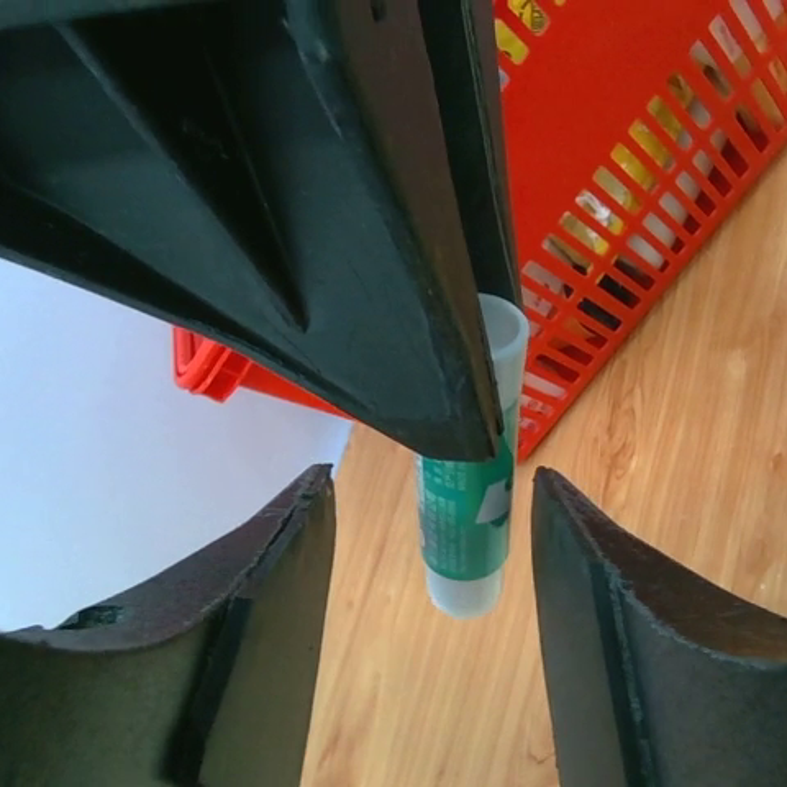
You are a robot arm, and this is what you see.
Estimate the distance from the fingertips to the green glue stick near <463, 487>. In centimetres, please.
2.1 centimetres.

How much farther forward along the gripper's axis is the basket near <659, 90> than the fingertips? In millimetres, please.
283 millimetres.

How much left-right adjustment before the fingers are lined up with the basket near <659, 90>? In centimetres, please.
Right 11.7 centimetres.

